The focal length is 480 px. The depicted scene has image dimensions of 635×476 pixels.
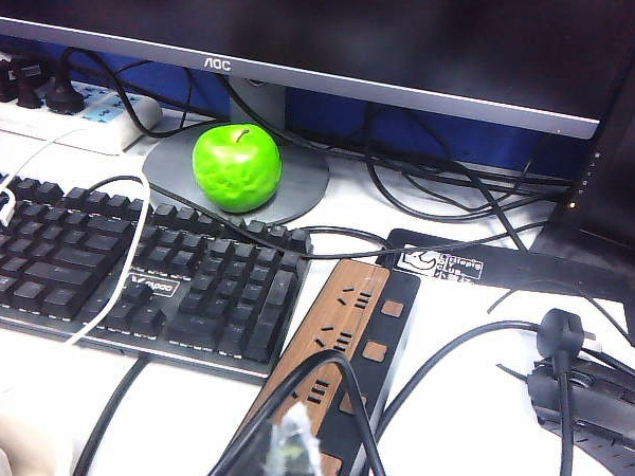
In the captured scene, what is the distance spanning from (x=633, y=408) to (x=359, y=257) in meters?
0.225

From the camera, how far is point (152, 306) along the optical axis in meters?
0.350

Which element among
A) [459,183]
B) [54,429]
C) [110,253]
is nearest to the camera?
[54,429]

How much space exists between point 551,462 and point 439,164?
33.5 centimetres

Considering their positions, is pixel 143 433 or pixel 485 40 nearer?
pixel 143 433

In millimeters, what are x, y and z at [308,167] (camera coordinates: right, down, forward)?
(-10, -78, 534)

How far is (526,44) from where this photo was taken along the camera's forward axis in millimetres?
344

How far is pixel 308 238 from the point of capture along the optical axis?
0.402m

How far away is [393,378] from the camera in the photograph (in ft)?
1.088

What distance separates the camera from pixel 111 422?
30.8cm

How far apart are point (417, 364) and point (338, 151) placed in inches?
12.07

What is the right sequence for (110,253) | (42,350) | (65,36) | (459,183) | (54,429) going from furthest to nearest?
(459,183) → (65,36) → (110,253) → (42,350) → (54,429)

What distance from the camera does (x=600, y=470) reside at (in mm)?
304

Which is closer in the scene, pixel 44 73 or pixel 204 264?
pixel 204 264

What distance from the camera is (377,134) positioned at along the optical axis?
0.593 metres

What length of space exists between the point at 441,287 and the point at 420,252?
46mm

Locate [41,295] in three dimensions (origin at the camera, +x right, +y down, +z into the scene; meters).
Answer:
(-0.194, 0.041, 0.343)

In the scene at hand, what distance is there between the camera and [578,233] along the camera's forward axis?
0.446 metres

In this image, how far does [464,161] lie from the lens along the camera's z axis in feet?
1.930

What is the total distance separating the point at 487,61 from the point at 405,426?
0.267 m

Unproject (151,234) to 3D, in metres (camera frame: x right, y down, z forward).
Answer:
(-0.133, -0.003, 0.389)

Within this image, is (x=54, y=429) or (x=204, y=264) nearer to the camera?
(x=54, y=429)

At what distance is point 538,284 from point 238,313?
261 millimetres
